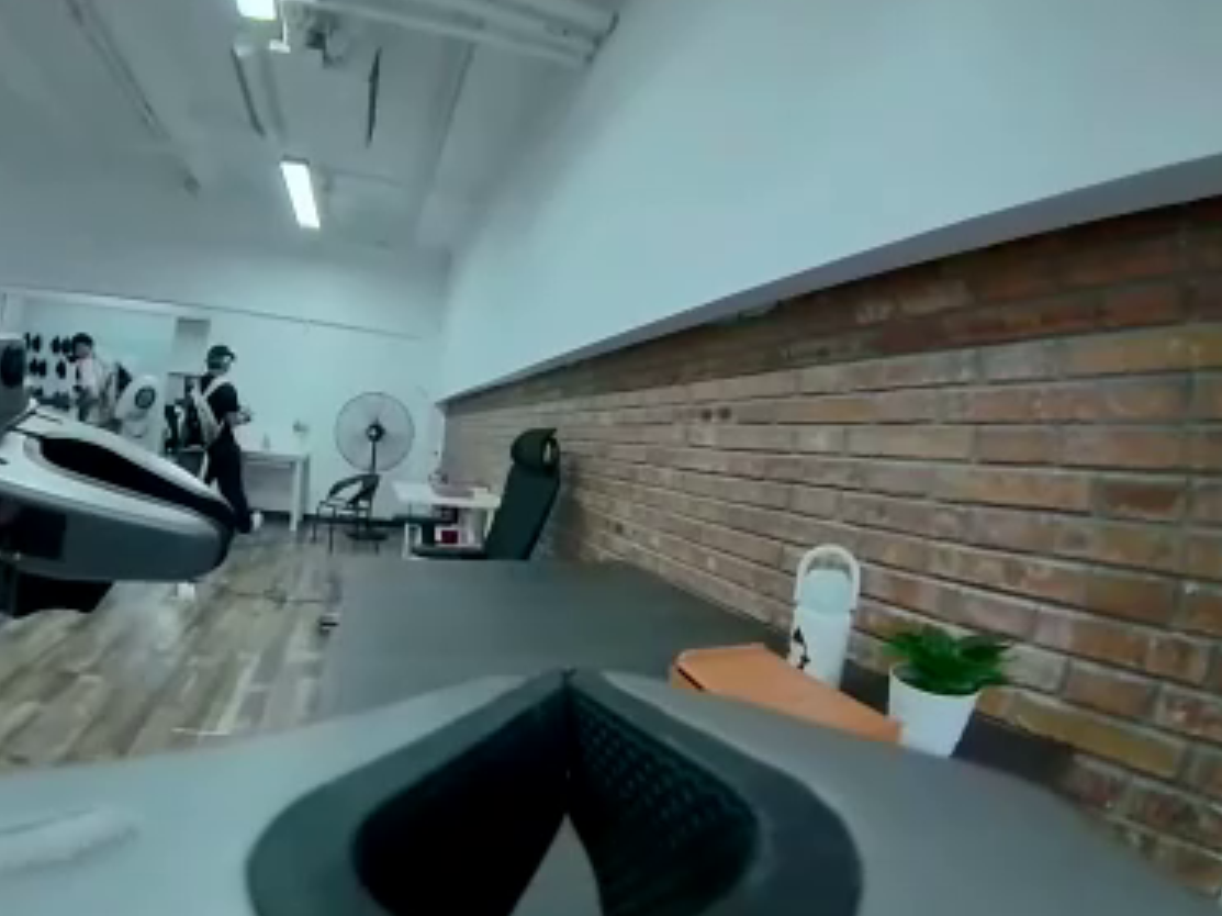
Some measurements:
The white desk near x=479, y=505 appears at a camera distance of 259 cm.
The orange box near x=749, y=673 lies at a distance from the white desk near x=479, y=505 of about 213 cm.
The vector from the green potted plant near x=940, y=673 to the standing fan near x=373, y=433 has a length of 493 cm.
